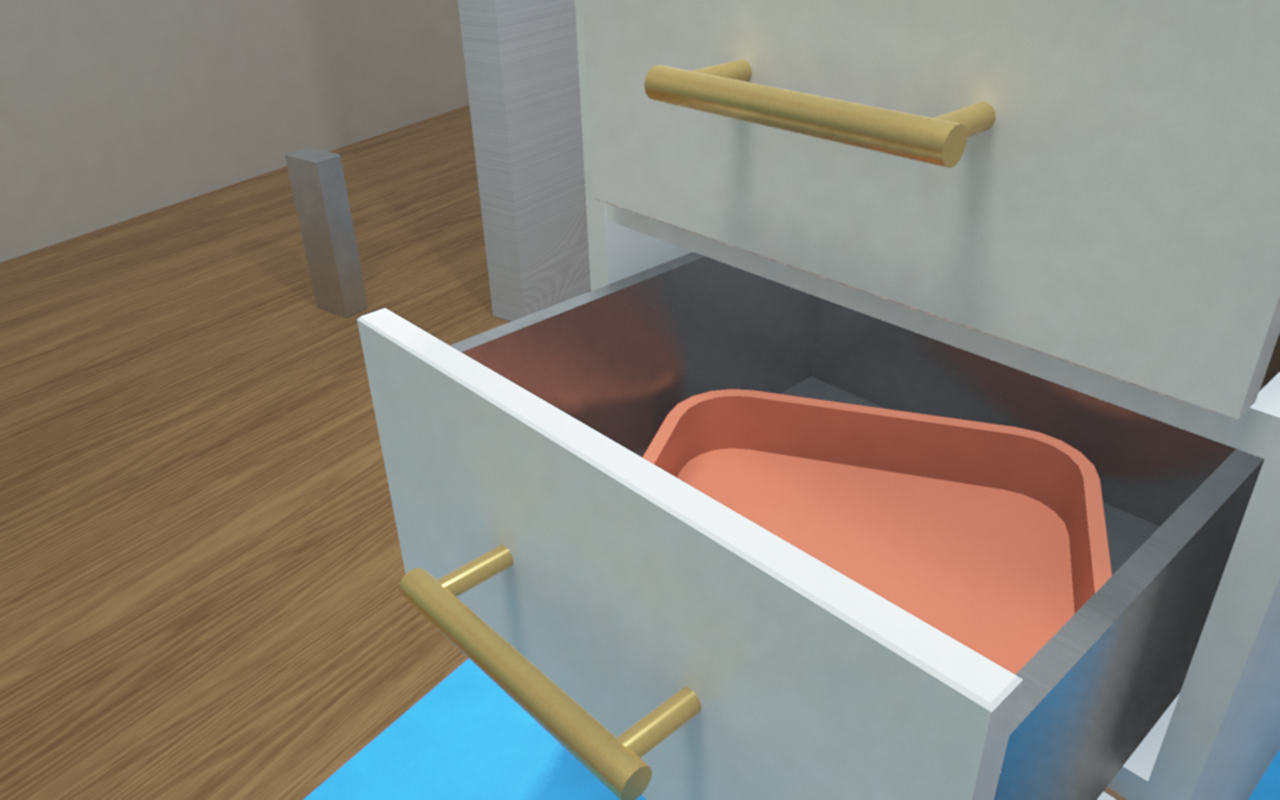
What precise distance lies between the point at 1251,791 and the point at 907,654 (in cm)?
40.3

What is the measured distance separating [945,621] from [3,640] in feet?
5.339

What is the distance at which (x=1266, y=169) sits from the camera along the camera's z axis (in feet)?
0.720

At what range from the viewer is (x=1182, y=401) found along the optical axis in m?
0.254

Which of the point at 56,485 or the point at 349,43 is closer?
the point at 56,485

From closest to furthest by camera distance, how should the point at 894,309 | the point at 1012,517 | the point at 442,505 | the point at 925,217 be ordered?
the point at 925,217, the point at 894,309, the point at 442,505, the point at 1012,517

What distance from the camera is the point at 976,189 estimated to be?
274 millimetres

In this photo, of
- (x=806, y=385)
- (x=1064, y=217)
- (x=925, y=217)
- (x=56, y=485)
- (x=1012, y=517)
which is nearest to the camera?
(x=1064, y=217)

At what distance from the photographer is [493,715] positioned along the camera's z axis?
1.788 feet

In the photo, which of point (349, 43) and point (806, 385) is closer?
point (806, 385)

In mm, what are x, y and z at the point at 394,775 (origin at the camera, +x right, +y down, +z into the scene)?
(-130, 198, 512)

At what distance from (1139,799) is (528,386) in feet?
0.878

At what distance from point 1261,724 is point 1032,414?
0.154m

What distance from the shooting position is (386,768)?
51.6 cm

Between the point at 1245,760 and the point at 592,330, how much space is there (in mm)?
322

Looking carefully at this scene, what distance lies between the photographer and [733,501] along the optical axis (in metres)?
0.447

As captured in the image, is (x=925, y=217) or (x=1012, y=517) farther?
(x=1012, y=517)

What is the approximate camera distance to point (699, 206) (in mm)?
360

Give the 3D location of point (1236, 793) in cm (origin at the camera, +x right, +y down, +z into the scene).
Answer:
(26.1, 17.2, 42.4)

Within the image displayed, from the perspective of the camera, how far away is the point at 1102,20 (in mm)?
234

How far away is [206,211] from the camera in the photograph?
3.278m

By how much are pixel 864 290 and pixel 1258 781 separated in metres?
0.376

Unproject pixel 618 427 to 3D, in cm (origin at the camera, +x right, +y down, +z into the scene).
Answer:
(-1.0, 1.3, 45.4)
